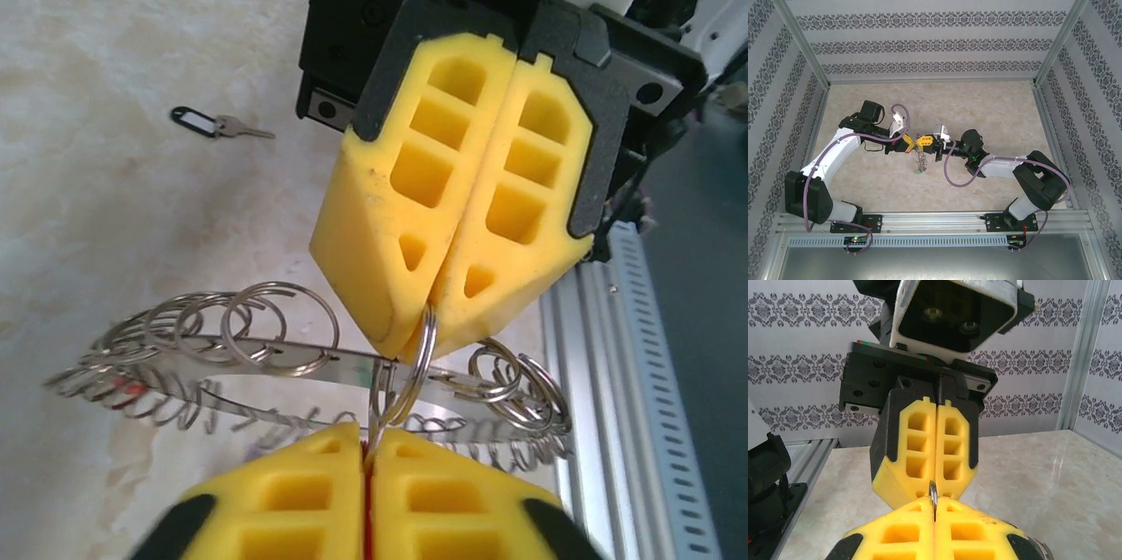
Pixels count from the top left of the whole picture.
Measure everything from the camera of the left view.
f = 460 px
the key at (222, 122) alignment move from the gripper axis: Left by 131 millimeters, then up by 22 millimeters
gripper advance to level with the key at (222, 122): 357 millimeters
